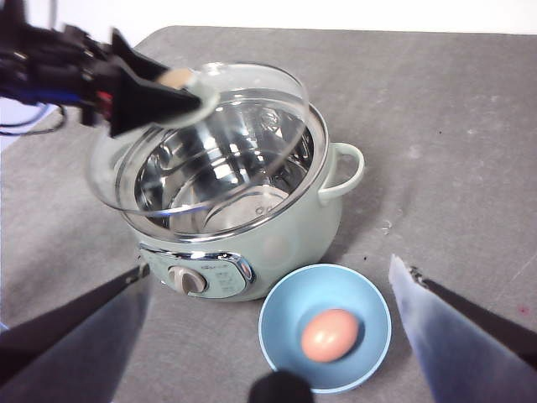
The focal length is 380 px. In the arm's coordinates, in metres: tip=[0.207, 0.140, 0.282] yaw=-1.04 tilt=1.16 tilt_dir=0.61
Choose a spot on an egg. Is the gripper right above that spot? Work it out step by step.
Egg: pixel (329, 335)
Going straight down, the gripper lands: below the image
Offset right in the image: about 0.012 m
Offset up in the image: about 0.086 m
Image right, in the arm's axes = (cos(yaw), sin(yaw)) = (cos(-1.04), sin(-1.04)) = (0.506, -0.862)
Image up, in the arm's axes = (-sin(yaw), cos(yaw)) = (0.862, 0.506)
Move = offset right * image right + offset up * image up = 0.012 * (0.506, -0.862) + 0.086 * (0.862, 0.506) = (0.080, 0.033) m
Target = tip + move = (0.207, 0.140) + (0.080, 0.033) = (0.287, 0.173) m
Length of the move = sqrt(0.080^2 + 0.033^2) = 0.087 m
Lined up (within 0.02 m)? 0.087 >= 0.02, so no
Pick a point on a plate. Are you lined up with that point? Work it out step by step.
Plate: pixel (277, 315)
Going straight down, the gripper lands: below the image
Offset right in the image: about -0.037 m
Offset up in the image: about 0.112 m
Image right, in the arm's axes = (cos(yaw), sin(yaw)) = (cos(-1.04), sin(-1.04)) = (0.506, -0.862)
Image up, in the arm's axes = (-sin(yaw), cos(yaw)) = (0.862, 0.506)
Move = offset right * image right + offset up * image up = -0.037 * (0.506, -0.862) + 0.112 * (0.862, 0.506) = (0.078, 0.089) m
Target = tip + move = (0.207, 0.140) + (0.078, 0.089) = (0.285, 0.229) m
Length of the move = sqrt(0.078^2 + 0.089^2) = 0.118 m
Lined up (within 0.02 m)? 0.118 >= 0.02, so no
